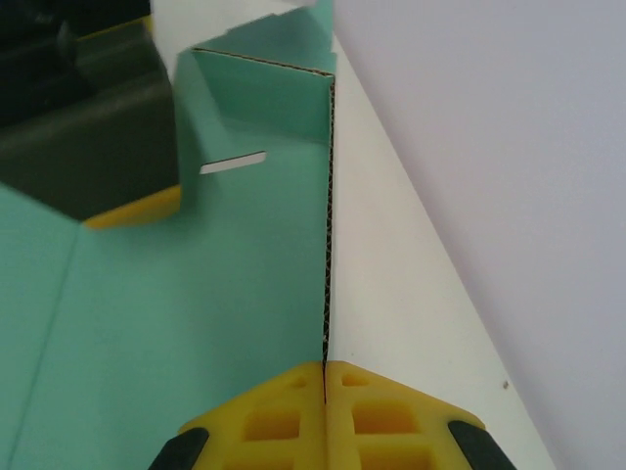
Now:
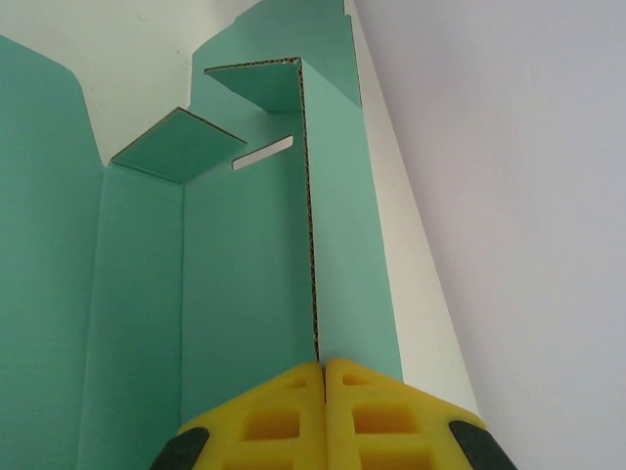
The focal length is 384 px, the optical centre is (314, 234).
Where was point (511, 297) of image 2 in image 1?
[510, 266]
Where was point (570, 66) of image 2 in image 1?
[520, 53]
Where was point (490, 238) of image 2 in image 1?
[483, 216]
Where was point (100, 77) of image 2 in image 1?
hidden
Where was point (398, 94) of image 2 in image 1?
[384, 104]
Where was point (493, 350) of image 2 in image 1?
[505, 317]
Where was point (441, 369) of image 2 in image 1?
[459, 340]
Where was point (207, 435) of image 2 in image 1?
on the gripper
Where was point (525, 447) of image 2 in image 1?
[551, 404]
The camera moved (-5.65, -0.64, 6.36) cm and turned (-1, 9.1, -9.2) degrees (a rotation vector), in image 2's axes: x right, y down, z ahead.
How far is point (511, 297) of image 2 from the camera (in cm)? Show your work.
Same point in image 1: (510, 266)
Lens distortion: small
With the camera's turn undone = (510, 266) rotated by (1, -9.1, 9.2) degrees = (432, 282)
Disparity in x = 432 - 511 = -79 px
Pixels from centre = 432 - 314 = 118 px
Depth = (focal length * move right - pixels from centre * move ahead) / disparity = (384 * (-5.65) - 118 * 6.36) / (-79) = (-2169.6 - 750.48) / (-79) = -2920.08 / (-79) = 37.0 cm
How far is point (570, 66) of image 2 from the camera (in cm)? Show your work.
Same point in image 1: (520, 53)
Lens distortion: small
With the camera's turn undone = (520, 53) rotated by (1, -9.1, 9.2) degrees = (473, 87)
Disparity in x = 473 - 570 = -97 px
Pixels from centre = 473 - 314 = 159 px
Depth = (focal length * move right - pixels from centre * move ahead) / disparity = (384 * (-5.65) - 159 * 6.36) / (-97) = (-2169.6 - 1011.24) / (-97) = -3180.84 / (-97) = 32.8 cm
